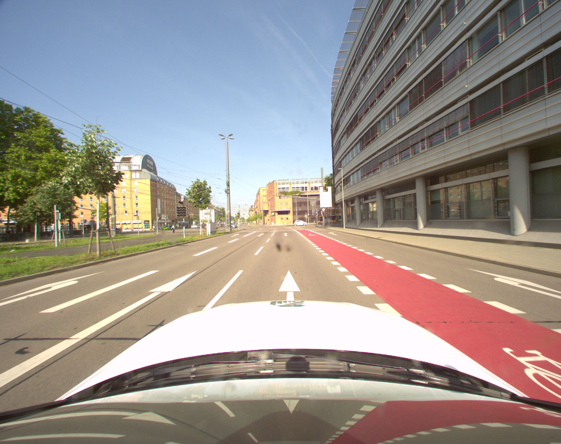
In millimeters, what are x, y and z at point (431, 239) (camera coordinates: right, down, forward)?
(8858, 1138, 12625)

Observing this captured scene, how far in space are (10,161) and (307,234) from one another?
40702 mm

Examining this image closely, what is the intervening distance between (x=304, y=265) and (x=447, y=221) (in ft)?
39.5

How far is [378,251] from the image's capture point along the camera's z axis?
10.0m

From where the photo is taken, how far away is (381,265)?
698 centimetres

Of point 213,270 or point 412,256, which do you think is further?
point 412,256

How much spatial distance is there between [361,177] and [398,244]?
44.3 ft

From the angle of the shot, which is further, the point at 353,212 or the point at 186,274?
the point at 353,212

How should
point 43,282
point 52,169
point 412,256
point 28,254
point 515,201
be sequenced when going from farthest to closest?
1. point 52,169
2. point 28,254
3. point 515,201
4. point 412,256
5. point 43,282

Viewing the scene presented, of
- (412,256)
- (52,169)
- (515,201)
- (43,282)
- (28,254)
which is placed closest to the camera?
(43,282)

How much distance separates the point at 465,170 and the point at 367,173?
10.3 metres

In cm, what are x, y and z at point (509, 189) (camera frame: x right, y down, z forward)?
(1041, -144, 971)

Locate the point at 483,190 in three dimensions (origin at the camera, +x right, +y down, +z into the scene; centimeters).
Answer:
(1133, -172, 1197)

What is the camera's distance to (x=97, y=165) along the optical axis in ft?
29.1

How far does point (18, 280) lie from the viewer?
557 centimetres

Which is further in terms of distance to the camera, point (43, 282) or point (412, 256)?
point (412, 256)

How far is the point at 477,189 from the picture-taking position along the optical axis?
40.1 feet

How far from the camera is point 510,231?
988 cm

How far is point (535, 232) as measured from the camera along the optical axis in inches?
353

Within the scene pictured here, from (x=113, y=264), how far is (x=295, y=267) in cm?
697

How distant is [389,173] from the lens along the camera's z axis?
18.4 meters

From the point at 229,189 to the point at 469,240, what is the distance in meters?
27.5

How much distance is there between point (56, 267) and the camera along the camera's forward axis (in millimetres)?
7220
